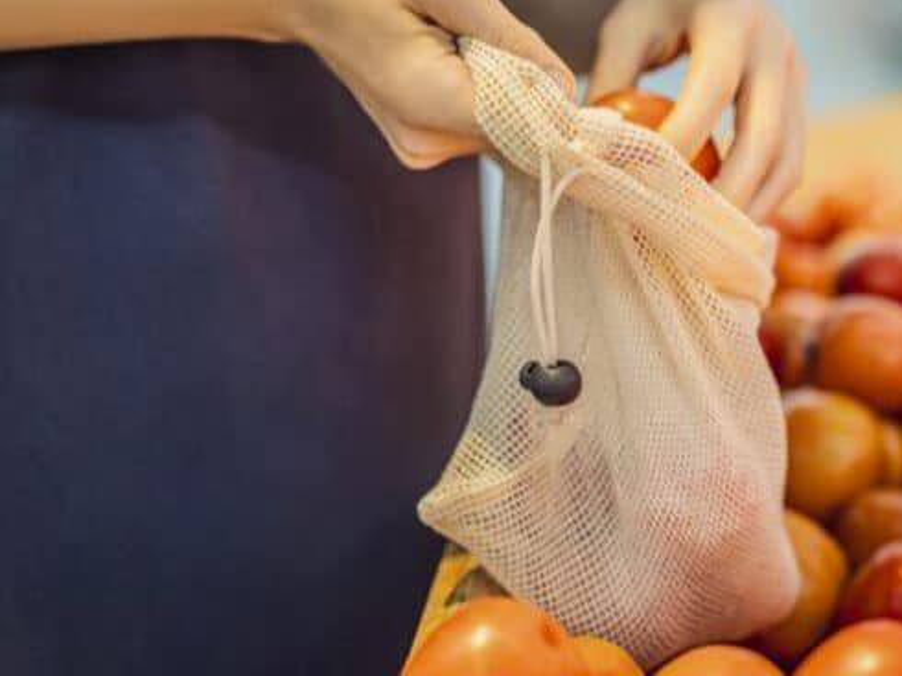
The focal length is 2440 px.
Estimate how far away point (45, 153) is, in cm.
101.4
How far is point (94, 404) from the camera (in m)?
1.033
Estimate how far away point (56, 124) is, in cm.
101.5
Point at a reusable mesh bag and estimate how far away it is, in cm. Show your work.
Pixel: (650, 387)
Opposite edges: (534, 67), (661, 658)
Apparent size = √((661 - 534)² + (658 - 67)²) = 604 px
True size ≈ 24.0 cm
Depth = focal length · true size / apparent size = 2440 · 24.0 / 604 = 97.0 cm
